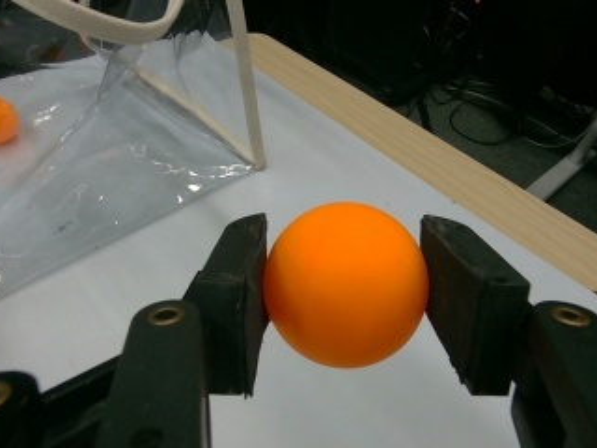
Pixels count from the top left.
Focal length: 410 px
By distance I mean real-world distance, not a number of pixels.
direct distance the spot at pixel (303, 286)–the spot at pixel (431, 28):
1787 mm.
farther of the spot at pixel (303, 286) and the spot at pixel (297, 58):
The spot at pixel (297, 58).
the spot at pixel (262, 38) distance from the spot at pixel (297, 58):
74 mm.
lens-to-spot at pixel (204, 299) distance:
72 mm.
distance from camera to the spot at pixel (431, 28):
1592 mm.
the spot at pixel (204, 299)–the spot at pixel (144, 189) distance:
283 mm.
viewer distance to the spot at pixel (273, 226):
314 mm.
